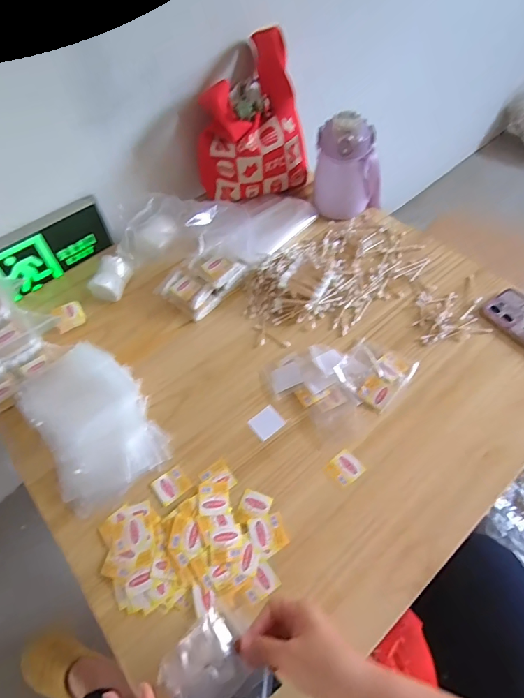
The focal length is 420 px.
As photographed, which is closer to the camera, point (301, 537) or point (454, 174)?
point (301, 537)

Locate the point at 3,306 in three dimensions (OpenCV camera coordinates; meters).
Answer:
(-0.343, -0.057, 0.563)

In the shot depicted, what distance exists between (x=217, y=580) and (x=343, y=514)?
0.170m

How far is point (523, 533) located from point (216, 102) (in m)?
1.004

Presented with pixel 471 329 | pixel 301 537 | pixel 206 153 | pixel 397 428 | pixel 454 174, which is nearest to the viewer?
pixel 301 537

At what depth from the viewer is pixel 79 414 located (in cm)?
58.2

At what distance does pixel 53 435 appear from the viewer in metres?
0.571

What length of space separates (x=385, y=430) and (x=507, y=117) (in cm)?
180.5

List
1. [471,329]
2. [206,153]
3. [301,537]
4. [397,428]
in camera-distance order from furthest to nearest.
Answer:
[206,153], [471,329], [397,428], [301,537]

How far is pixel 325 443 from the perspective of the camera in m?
0.571

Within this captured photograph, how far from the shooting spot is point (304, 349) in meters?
0.657

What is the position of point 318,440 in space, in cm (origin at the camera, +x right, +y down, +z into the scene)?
(7.7, 12.5, 57.4)

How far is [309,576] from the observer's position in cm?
49.3

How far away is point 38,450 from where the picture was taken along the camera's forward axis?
0.599 meters

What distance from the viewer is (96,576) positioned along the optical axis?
506mm

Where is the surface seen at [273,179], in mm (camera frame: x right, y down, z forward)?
(23, -335, 838)

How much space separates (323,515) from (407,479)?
0.120m

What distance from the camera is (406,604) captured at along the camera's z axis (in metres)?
0.474

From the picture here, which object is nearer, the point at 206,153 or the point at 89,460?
the point at 89,460

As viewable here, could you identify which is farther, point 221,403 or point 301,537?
point 221,403

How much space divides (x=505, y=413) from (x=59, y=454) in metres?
0.614

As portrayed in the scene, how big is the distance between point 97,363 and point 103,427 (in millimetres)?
99

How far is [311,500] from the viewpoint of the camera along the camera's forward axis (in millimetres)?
539
